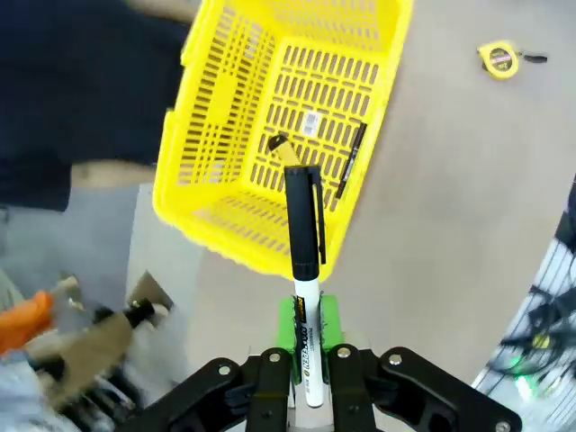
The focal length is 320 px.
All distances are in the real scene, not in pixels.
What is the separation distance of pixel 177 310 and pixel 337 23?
6.189 feet

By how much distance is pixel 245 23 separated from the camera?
412mm

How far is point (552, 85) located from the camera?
37.2 cm

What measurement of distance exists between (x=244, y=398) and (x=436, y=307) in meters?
0.492

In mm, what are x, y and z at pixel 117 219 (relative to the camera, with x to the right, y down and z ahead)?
(-1154, -71, 1941)

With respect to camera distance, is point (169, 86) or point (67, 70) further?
point (169, 86)

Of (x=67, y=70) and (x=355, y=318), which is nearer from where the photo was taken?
(x=67, y=70)

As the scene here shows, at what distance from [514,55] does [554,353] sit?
0.644 metres

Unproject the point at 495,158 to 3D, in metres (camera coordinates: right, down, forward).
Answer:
(0.320, -0.112, 0.434)

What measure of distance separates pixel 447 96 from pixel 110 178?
0.681 metres

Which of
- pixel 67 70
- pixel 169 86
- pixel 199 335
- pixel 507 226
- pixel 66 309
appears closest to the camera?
pixel 67 70

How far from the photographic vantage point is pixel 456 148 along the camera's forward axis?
453mm

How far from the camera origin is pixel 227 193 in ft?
1.784

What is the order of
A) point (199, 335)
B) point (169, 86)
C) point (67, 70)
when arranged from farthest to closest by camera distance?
point (199, 335) > point (169, 86) > point (67, 70)

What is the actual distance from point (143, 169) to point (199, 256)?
109.7cm

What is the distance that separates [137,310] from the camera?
5.892ft

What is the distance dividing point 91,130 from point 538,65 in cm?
76.0

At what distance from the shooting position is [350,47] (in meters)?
0.460

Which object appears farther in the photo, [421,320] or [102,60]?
[421,320]

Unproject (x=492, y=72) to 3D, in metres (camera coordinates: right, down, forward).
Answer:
(0.310, -0.243, 0.394)

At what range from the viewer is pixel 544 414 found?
1.730 feet

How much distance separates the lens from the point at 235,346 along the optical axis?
67.2 cm

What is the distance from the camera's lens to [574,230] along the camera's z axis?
0.506 meters
